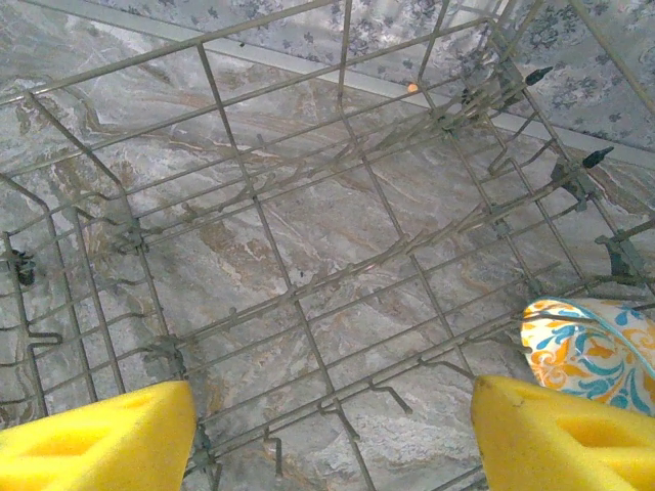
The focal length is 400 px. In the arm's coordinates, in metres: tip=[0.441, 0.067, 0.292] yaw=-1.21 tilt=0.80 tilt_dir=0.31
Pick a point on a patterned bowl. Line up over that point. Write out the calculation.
Patterned bowl: pixel (597, 355)
Where the gripper would land: (319, 394)
Error right in the image ≈ 0.221 m
Error up in the image ≈ 0.024 m
Image right, in the arm's axes = (cos(yaw), sin(yaw)) = (cos(-1.21), sin(-1.21)) = (0.353, -0.936)
Image up, in the arm's axes = (-sin(yaw), cos(yaw)) = (0.936, 0.353)
Move = error right × image right + error up × image up = 0.221 × (0.353, -0.936) + 0.024 × (0.936, 0.353) = (0.100, -0.198) m
Goal = tip + move = (0.441, 0.067) + (0.100, -0.198) = (0.541, -0.131) m
Distance to move = √(0.100² + (-0.198)²) = 0.222 m
Lined up already (within 0.02 m)? 0.222 ≥ 0.02, so no
